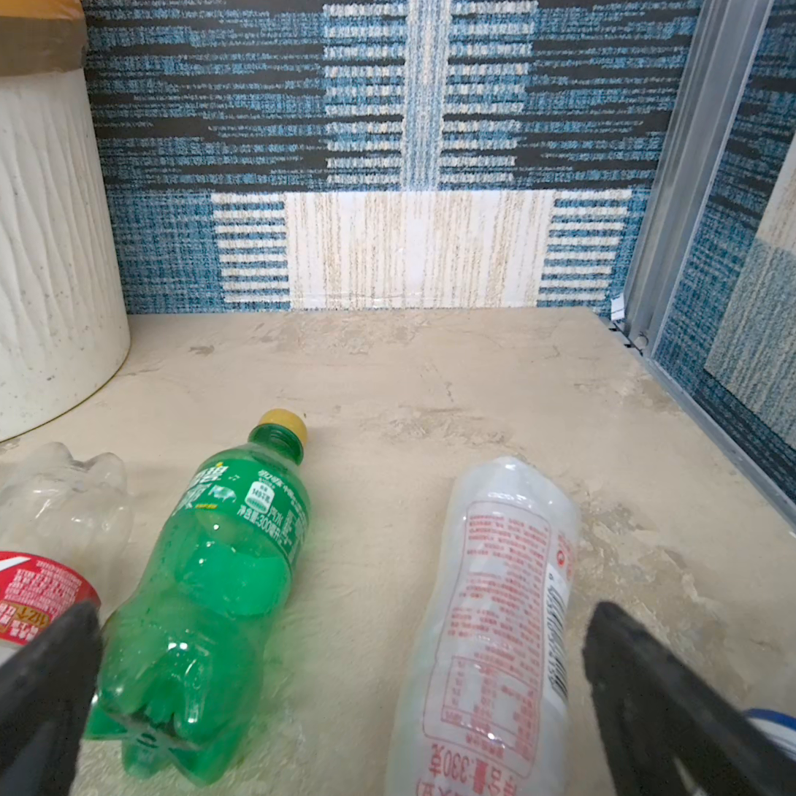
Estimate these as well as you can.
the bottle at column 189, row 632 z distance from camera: 17.0cm
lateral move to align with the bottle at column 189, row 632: 5.2cm left
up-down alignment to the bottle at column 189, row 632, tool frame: 6.8cm down
